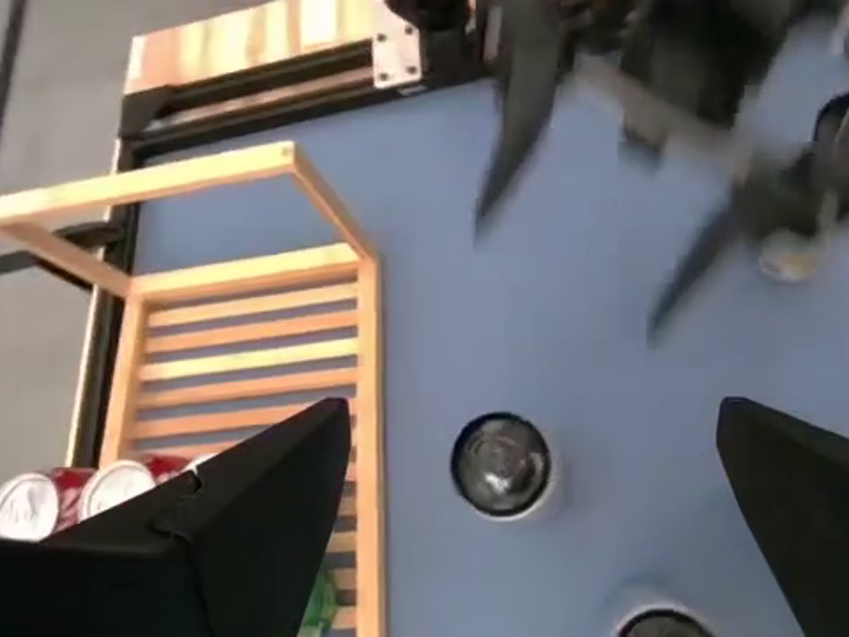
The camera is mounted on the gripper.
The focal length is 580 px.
Measured sideways from the fingers, the position of the red cola can at (124, 478) is 9.4 inches to the left.
To be level with the red cola can at (124, 478), the gripper must still advance 8.3 inches.
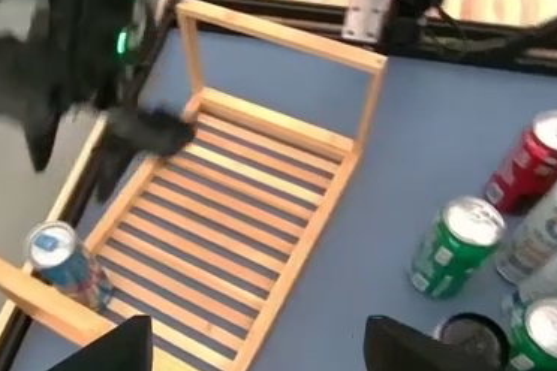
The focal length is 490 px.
Measured sideways from the fingers, the position of the canned beverage at (62, 258) is 6.2 inches to the left.
To be level with the canned beverage at (62, 258), the gripper must still advance 13.4 inches.
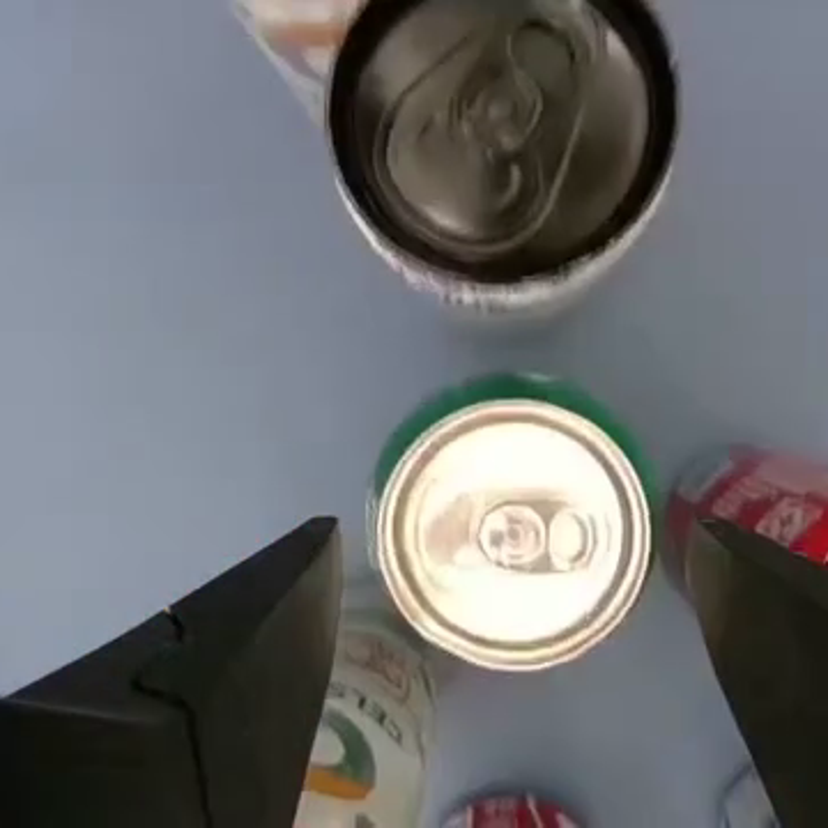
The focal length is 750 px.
To be level with the silver can at (502, 113), the gripper must still advance 1.1 inches.
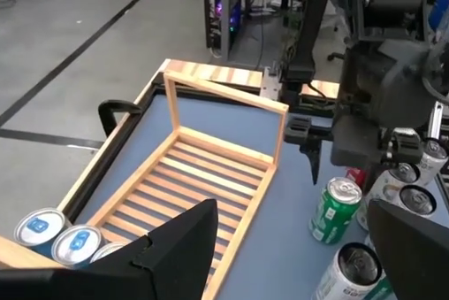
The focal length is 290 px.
To be level with the green aluminium Sprite can at (341, 194), the gripper must still advance 12.2 inches.
